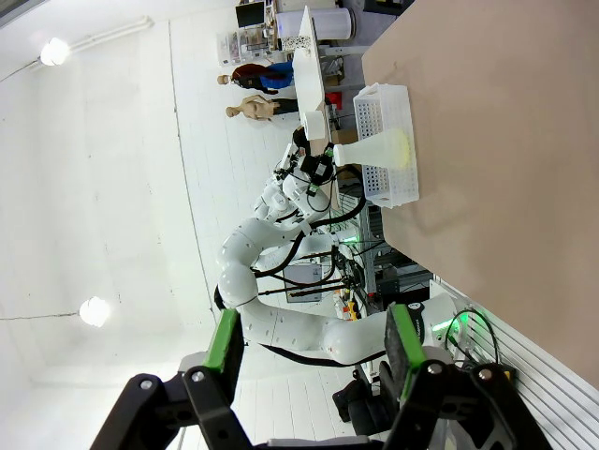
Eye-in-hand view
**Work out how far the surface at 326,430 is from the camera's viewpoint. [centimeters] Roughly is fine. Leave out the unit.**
293

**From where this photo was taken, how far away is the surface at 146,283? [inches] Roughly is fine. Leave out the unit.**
169

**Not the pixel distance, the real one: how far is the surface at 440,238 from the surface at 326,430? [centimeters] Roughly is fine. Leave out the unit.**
297

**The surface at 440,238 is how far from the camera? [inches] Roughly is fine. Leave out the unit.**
27

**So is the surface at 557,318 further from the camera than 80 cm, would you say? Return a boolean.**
False

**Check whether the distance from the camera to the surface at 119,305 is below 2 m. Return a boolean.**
False

